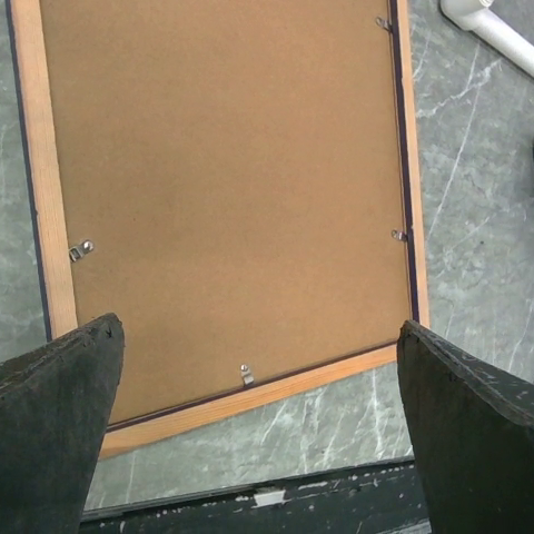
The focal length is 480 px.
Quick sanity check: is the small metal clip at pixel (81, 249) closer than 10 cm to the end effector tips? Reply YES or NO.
NO.
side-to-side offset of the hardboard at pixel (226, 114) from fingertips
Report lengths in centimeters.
Left by 3.5 cm.
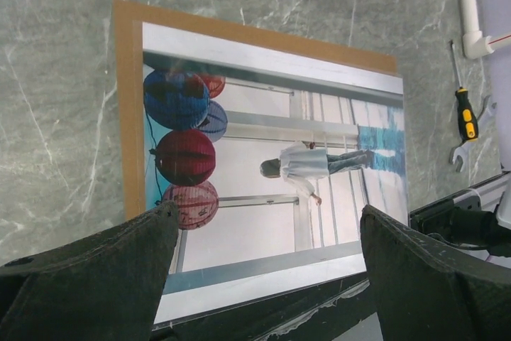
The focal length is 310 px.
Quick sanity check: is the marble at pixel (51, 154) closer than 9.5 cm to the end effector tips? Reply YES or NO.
NO.
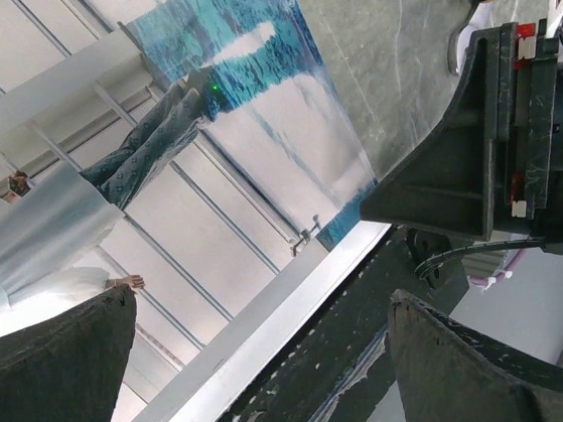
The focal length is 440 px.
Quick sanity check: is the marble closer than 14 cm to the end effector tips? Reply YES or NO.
NO.
